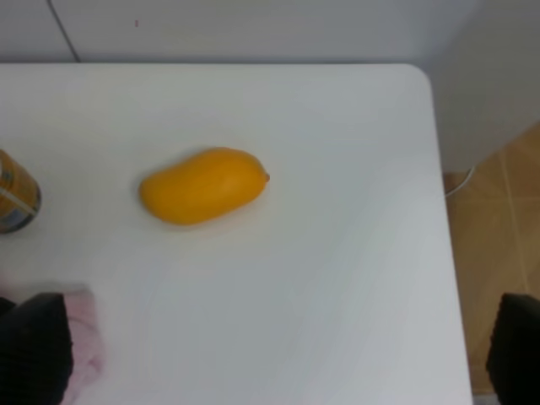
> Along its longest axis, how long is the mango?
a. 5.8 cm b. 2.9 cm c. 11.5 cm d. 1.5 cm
c
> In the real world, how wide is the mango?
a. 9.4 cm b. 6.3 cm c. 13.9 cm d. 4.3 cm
b
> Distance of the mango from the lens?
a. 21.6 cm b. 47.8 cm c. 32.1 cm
b
